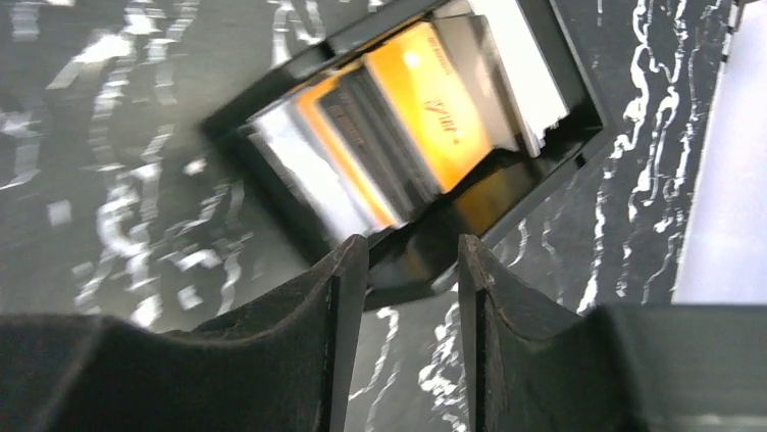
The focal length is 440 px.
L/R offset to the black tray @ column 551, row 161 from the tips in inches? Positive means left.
-2.9

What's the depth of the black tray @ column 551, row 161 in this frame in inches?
9.5

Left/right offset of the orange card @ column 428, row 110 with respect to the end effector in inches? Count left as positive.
-0.3

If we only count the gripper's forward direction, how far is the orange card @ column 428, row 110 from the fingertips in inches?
4.7

